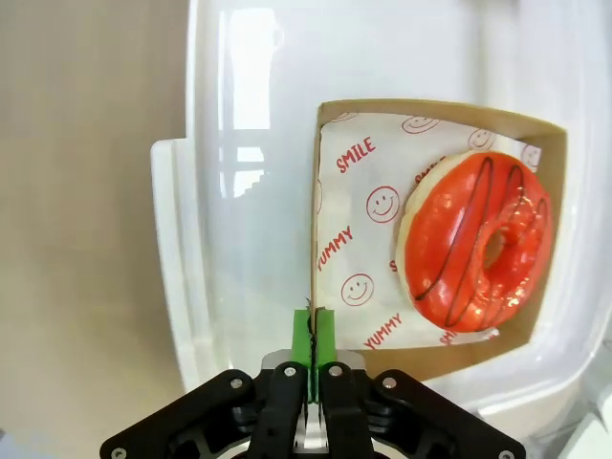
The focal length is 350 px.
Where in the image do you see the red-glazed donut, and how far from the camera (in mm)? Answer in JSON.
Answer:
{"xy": [477, 242], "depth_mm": 143}

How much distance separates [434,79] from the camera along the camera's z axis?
156 mm

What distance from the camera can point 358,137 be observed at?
0.156 meters

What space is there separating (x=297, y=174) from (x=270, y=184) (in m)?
0.014

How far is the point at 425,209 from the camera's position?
14.4 cm

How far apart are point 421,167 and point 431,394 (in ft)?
0.356

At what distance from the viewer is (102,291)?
0.583 ft

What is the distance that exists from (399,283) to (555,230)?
102 mm

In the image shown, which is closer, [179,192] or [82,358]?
[179,192]

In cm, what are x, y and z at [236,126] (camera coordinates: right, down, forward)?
(-3.2, -5.1, 15.3)

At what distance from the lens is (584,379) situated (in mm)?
251

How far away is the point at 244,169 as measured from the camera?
15.9 cm

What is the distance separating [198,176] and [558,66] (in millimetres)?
224

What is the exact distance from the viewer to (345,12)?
0.143 metres

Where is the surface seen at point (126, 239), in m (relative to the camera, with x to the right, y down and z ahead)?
(-0.098, 0.001, 0.171)

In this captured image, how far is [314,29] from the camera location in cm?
14.4

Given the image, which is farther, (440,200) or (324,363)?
(440,200)

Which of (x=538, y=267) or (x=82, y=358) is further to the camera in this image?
(x=82, y=358)
